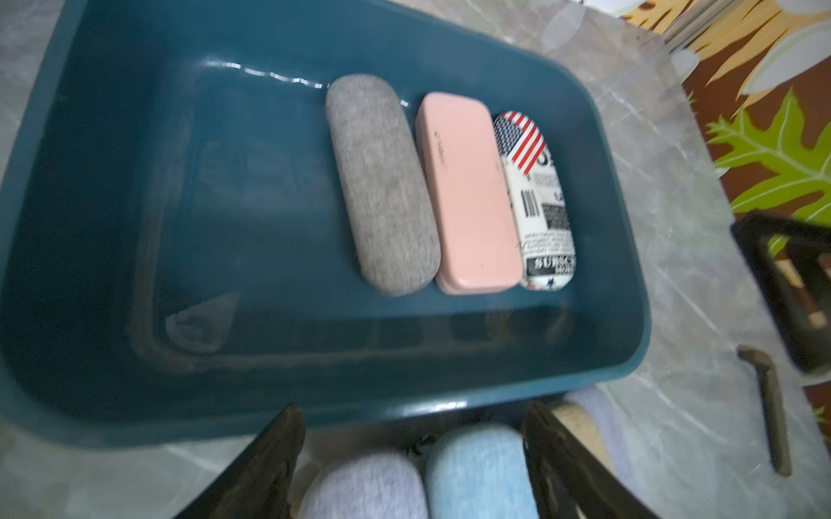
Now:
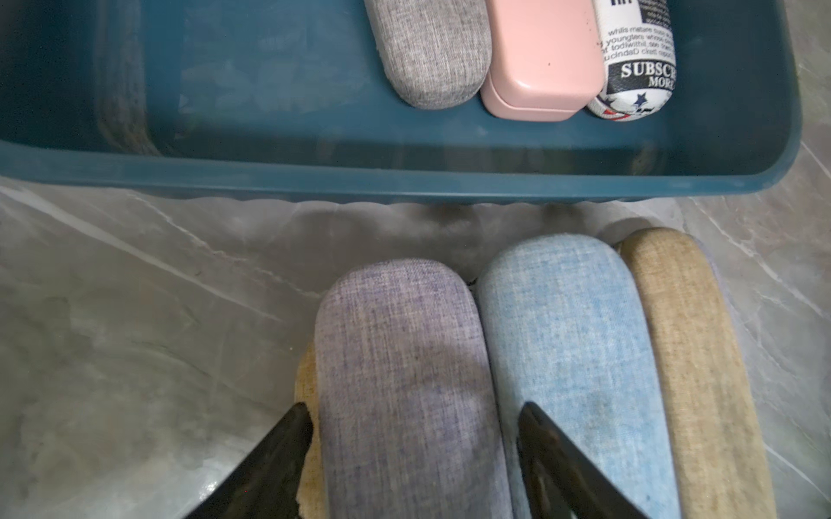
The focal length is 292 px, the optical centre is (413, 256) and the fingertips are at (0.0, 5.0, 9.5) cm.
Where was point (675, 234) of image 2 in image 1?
[570, 410]
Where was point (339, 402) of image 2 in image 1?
out of view
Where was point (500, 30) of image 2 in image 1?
[446, 242]
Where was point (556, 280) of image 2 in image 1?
[482, 473]
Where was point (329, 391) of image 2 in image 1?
out of view
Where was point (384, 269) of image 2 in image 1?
[354, 469]
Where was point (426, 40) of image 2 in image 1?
[392, 258]
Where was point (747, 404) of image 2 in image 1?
out of view
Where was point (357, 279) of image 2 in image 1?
[332, 482]
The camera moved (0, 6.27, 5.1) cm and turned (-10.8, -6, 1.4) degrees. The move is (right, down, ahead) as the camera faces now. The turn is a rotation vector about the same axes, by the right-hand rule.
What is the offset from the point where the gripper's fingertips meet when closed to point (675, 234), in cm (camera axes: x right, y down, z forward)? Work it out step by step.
Same point in image 1: (570, 410)
Lens distortion: small, but non-square pixels can throw off triangulation
Depth by eye ≈ 13.4 cm
Right of the camera = (x - centre x) × depth / focal length = (675 - 413) × 13.4 / 292 = 12.0 cm
Down from the camera = (y - centre y) × depth / focal length = (234 - 256) × 13.4 / 292 = -1.0 cm
From the fingertips = (right, down, depth) - fingertips = (12.0, -1.0, 13.4) - (0.0, 5.0, 9.5) = (12.0, -6.0, 3.9) cm
Would the fingertips close on that exact spot? no
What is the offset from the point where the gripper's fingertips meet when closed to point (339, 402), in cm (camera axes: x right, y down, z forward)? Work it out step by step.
Same point in image 1: out of view, so can't triangulate
Depth by eye ≈ 8.8 cm
Right of the camera ≈ -2.2 cm
Down from the camera ≈ 4.1 cm
From the fingertips = (right, down, depth) - fingertips = (-2.2, 4.1, 8.8) - (0.0, 5.0, 9.5) = (-2.2, -0.9, -0.7) cm
Would the fingertips close on that exact spot? maybe
